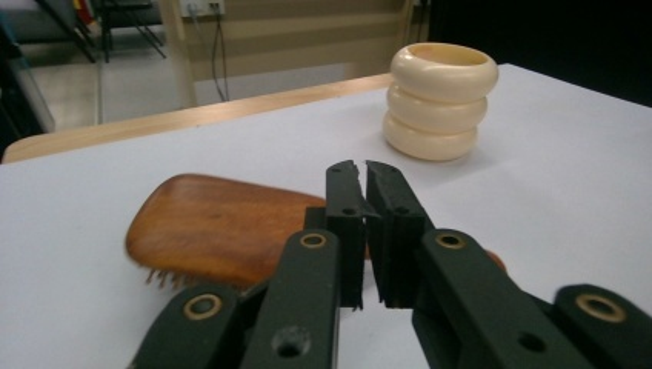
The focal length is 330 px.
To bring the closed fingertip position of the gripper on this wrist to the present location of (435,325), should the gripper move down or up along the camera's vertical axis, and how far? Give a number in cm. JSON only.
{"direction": "down", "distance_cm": 2.9}

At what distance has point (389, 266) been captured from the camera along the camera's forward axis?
0.271 ft

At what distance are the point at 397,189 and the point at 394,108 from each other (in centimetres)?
27.0

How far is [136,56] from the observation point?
113.50 inches

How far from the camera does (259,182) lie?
31.2 cm

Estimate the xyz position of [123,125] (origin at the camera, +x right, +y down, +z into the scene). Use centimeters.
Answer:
(-26.2, -7.7, 42.9)

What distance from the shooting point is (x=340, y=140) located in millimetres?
381

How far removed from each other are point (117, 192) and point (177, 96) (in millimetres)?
2179

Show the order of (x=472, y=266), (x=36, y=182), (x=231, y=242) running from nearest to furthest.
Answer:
(x=472, y=266), (x=231, y=242), (x=36, y=182)

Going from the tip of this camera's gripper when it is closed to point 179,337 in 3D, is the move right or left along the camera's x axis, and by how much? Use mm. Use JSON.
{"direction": "left", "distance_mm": 33}

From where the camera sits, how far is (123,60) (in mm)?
2779

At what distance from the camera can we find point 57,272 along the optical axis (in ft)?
0.72

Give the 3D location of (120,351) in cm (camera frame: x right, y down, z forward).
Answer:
(-11.3, 9.2, 18.2)

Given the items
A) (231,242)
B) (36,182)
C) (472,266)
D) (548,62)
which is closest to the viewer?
(472,266)

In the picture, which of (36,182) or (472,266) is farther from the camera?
(36,182)

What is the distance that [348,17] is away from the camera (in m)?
1.61

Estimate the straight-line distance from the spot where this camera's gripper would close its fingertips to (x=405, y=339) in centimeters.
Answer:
12.7

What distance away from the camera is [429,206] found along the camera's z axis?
0.961 ft

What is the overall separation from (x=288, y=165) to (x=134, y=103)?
7.169 feet

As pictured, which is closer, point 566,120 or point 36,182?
point 36,182

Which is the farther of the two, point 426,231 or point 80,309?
point 80,309

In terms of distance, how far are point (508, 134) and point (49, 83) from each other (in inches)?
118.57

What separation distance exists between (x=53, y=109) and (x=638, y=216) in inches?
103.97

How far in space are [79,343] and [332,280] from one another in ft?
0.65

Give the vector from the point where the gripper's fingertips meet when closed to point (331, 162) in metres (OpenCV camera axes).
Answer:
(-0.004, -0.025, 0.233)

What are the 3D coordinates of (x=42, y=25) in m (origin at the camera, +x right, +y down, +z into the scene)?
(-2.145, -1.206, 2.508)

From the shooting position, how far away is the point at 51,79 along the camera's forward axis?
243.7cm
